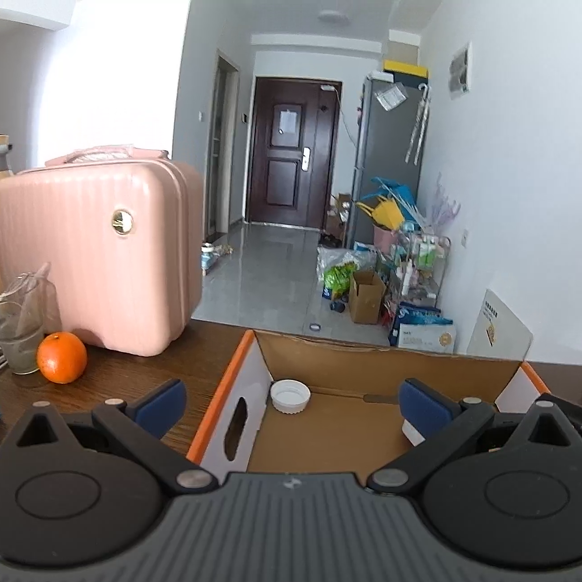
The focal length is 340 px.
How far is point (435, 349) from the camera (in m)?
1.536
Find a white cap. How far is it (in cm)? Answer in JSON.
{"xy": [290, 396], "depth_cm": 34.4}
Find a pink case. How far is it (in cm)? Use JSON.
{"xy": [94, 251], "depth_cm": 32.6}
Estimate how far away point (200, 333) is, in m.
0.467
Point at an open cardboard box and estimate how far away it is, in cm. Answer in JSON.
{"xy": [385, 352], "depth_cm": 34.6}
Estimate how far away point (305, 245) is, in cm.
387.1
